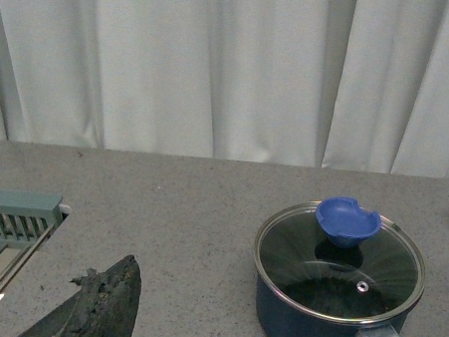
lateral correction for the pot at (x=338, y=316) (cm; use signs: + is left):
-5.0
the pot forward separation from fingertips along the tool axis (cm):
15.7
